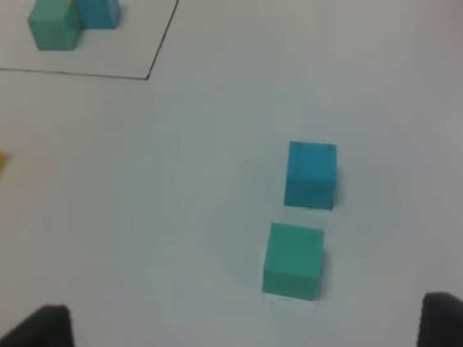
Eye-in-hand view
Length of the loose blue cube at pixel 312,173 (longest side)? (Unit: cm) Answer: 5.6
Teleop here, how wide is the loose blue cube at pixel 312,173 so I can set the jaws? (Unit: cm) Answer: 3.9
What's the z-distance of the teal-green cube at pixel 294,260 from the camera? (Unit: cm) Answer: 35.9
